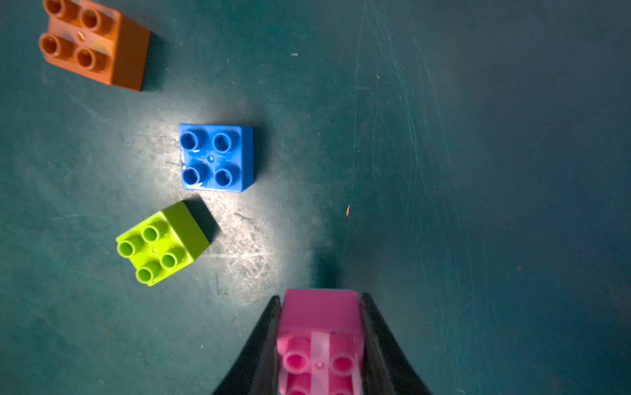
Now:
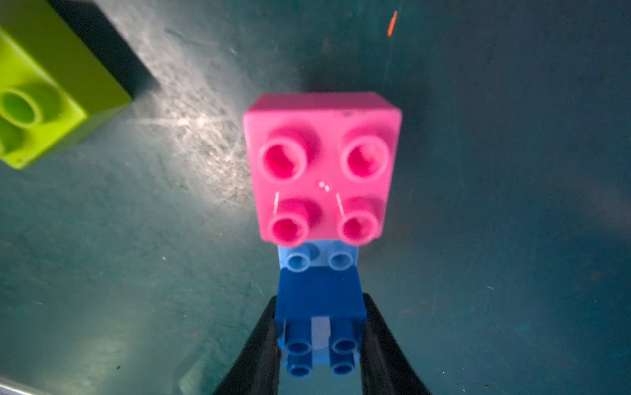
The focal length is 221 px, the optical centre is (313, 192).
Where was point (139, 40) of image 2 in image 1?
[221, 217]
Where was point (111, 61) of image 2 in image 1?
[204, 227]
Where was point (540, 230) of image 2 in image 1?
[487, 336]
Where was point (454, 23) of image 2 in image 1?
[381, 209]
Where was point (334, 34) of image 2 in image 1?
[318, 214]
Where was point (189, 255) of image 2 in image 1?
[219, 345]
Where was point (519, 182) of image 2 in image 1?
[453, 296]
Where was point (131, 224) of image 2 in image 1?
[187, 318]
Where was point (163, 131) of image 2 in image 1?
[222, 261]
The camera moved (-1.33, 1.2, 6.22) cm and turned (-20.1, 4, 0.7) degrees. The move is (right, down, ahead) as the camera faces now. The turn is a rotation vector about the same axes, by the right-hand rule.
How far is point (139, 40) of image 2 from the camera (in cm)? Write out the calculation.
In image 1: (221, 217)
Lens distortion: small, but non-square pixels can throw off triangulation
Estimated depth ≈ 6.9 cm
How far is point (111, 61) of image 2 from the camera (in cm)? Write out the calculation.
In image 1: (204, 227)
Lens distortion: small, but non-square pixels can throw off triangulation
Estimated depth ≈ 7.1 cm
